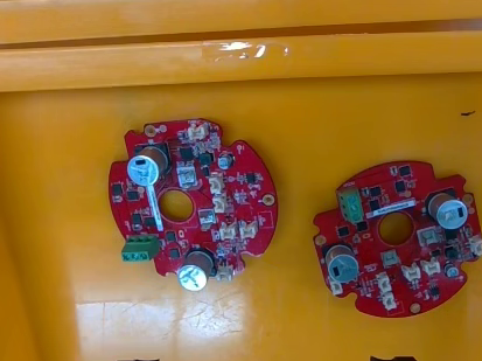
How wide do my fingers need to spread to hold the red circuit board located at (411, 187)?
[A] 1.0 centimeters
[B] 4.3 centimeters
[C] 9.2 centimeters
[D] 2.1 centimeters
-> C
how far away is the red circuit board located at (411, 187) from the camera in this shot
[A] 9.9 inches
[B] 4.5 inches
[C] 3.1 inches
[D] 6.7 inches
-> A
